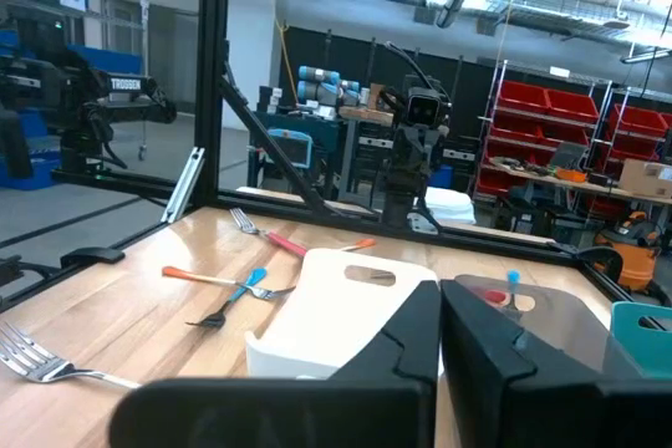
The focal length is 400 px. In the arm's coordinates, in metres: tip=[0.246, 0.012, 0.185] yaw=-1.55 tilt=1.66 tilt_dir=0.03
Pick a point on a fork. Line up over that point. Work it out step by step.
Fork: pixel (29, 360)
Spot straight below the gripper: below the image
Gap right in the image ≈ -0.273 m
Gap up in the image ≈ 0.175 m
Image right, in the arm's axes = (cos(yaw), sin(yaw)) = (cos(-1.55), sin(-1.55)) = (0.021, -1.000)
Image up, in the arm's axes = (-sin(yaw), cos(yaw)) = (1.000, 0.021)
Move = gap right * image right + gap up * image up = -0.273 * (0.021, -1.000) + 0.175 * (1.000, 0.021) = (0.169, 0.277) m
Target = tip + move = (0.246, 0.012) + (0.169, 0.277) = (0.415, 0.289) m
Length of the move = sqrt(0.169^2 + 0.277^2) = 0.324 m
Already lined up (within 0.02 m)? 0.324 >= 0.02, so no
